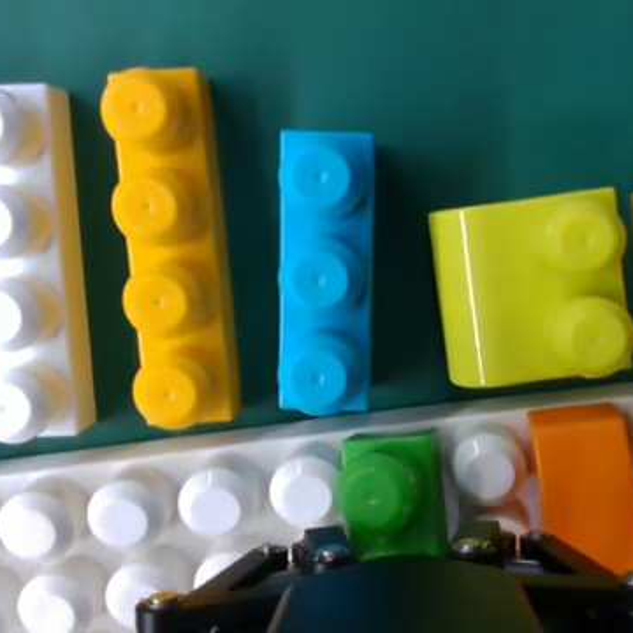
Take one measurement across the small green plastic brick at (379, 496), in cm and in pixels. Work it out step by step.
Physical size ≈ 3.7 cm
Edge pixels: (339, 500), (441, 492)
Size in the image = √((441 − 339)² + (500 − 492)²) = 102 px
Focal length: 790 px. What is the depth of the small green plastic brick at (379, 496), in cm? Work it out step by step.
Depth = focal length × physical size ÷ size in the image = 790 × 3.7 ÷ 102 = 28.7 cm
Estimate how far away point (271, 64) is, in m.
0.299
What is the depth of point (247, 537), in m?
0.293
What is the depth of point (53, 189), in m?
0.286
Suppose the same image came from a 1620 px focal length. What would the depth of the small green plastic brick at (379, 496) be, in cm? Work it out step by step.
Depth = focal length × physical size ÷ size in the image = 1620 × 3.7 ÷ 102 = 58.8 cm
